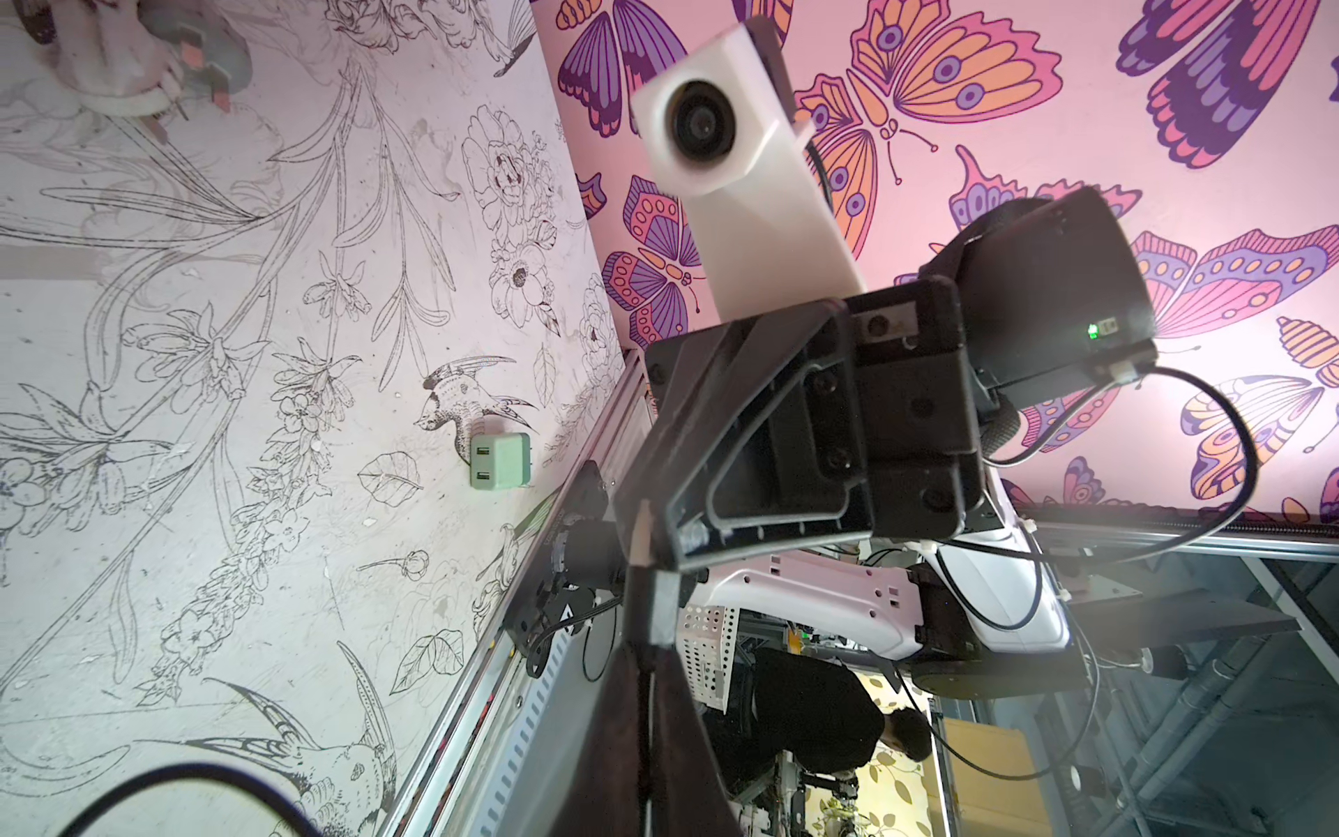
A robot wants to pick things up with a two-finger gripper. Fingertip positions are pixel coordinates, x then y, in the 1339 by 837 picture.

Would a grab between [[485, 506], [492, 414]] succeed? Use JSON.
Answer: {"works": true}

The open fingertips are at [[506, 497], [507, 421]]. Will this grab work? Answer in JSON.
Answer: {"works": true}

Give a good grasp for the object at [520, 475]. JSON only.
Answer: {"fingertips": [[494, 420], [494, 499]]}

